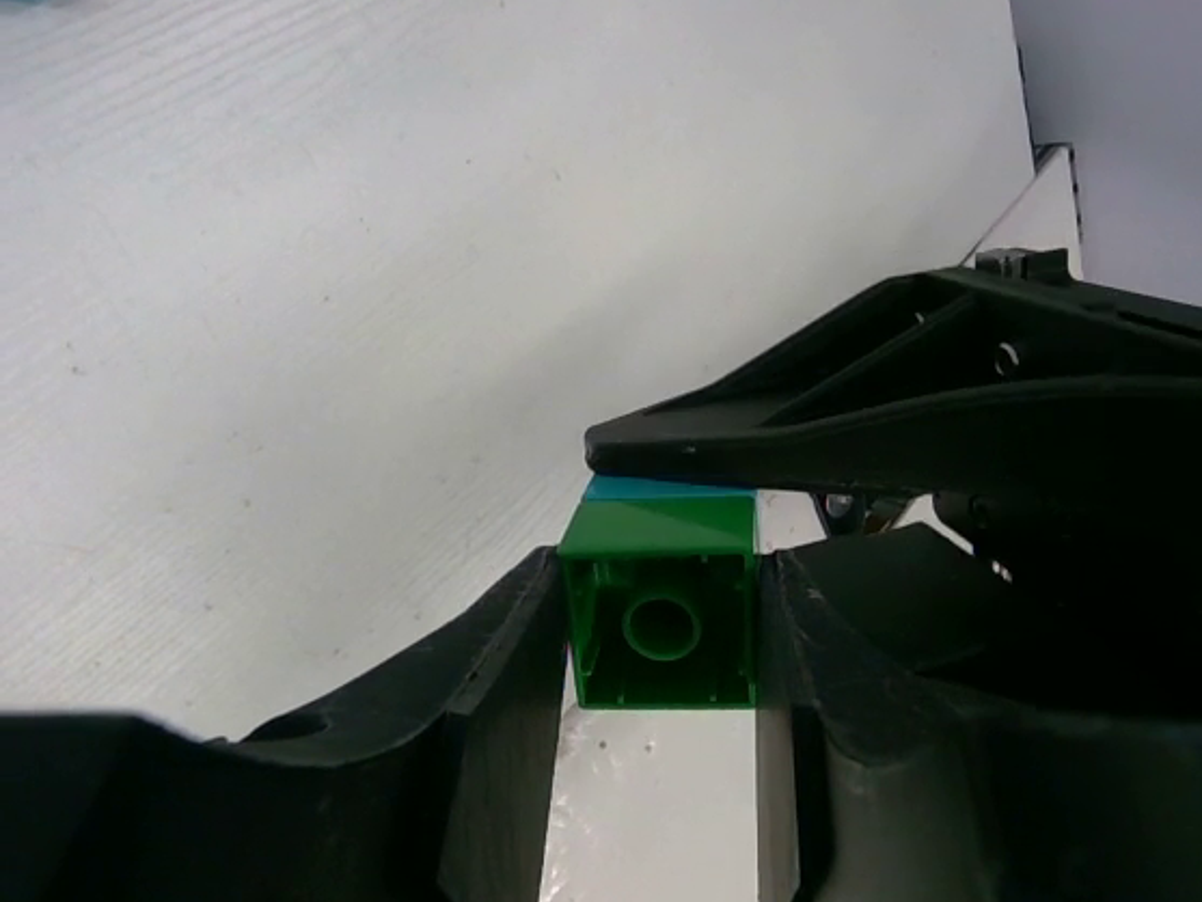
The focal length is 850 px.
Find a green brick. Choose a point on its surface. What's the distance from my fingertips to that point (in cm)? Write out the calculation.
Where the fingertips would meet: pixel (650, 569), depth ≈ 14.9 cm
Green brick: pixel (659, 568), depth ≈ 13.8 cm
Ahead = object depth - fingertip depth = 13.8 - 14.9 = -1.1 cm
Right of the fingertips ≈ 0.2 cm
Down from the fingertips ≈ -0.1 cm
Total distance = sqrt(ahead^2 + right^2 + down^2) = sqrt((-1.1)^2 + 0.2^2 + (-0.1)^2) = 1.1 cm
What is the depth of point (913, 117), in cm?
53.2
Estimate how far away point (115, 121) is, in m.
0.25
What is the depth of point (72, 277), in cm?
25.2
